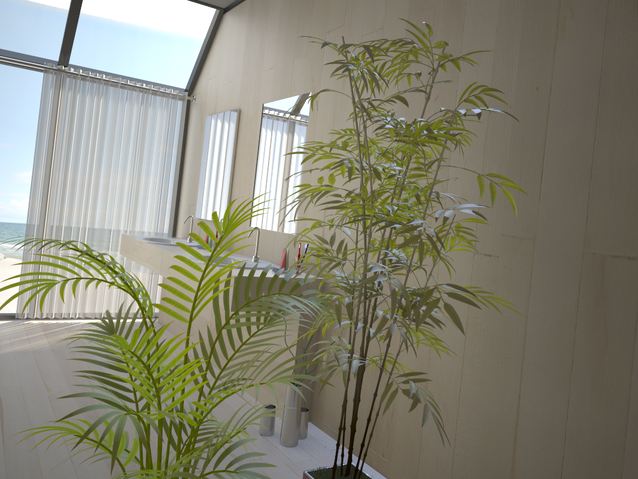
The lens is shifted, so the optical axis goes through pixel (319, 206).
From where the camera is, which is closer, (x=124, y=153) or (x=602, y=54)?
(x=602, y=54)

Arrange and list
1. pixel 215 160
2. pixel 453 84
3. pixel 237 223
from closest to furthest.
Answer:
pixel 237 223, pixel 453 84, pixel 215 160

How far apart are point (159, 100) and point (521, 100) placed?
373cm

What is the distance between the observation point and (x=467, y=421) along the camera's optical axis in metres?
2.08

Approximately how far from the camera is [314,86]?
3280 millimetres

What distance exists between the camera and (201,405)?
133 cm

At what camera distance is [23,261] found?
4447mm

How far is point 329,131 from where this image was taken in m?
3.09

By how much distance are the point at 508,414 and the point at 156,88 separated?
4082 mm

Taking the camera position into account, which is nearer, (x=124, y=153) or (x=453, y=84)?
(x=453, y=84)

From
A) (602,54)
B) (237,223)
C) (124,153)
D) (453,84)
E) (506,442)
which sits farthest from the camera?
(124,153)

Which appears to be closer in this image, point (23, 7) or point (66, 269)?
point (66, 269)

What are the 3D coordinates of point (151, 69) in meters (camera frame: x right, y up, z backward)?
(-4.41, 3.60, -14.53)

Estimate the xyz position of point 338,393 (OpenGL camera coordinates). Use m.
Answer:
(0.10, -0.95, -2.78)

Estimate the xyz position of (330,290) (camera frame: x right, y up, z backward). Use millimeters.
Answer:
(61, -446, -2935)

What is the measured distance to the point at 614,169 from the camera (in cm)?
170

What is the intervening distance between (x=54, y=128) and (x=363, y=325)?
12.1 ft

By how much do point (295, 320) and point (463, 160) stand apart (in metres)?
1.29

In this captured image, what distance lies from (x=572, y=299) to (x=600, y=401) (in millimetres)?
311

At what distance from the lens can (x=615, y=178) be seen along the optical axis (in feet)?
5.56

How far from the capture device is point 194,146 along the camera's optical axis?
4.98 metres

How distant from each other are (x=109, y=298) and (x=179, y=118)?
171 centimetres

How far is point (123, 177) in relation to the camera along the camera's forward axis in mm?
4808
